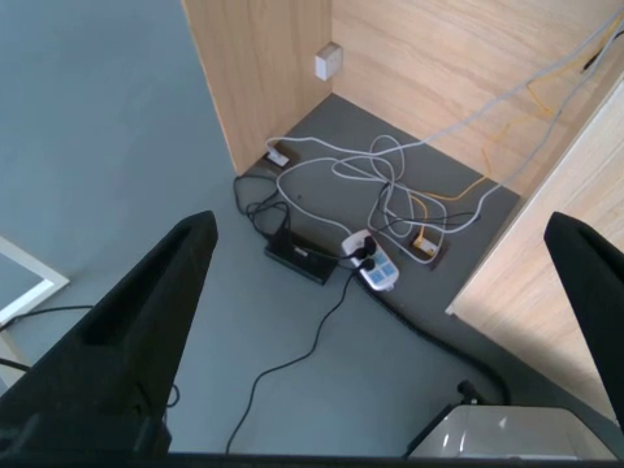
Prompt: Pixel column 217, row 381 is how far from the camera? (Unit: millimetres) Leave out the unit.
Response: 986

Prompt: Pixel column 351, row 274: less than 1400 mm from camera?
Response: yes

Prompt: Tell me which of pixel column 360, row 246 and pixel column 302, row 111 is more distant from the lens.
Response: pixel column 302, row 111

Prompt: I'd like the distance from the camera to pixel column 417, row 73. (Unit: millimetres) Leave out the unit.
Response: 1128

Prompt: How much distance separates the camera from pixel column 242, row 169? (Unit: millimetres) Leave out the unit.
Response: 1248

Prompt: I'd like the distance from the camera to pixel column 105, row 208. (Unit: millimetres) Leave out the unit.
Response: 1195

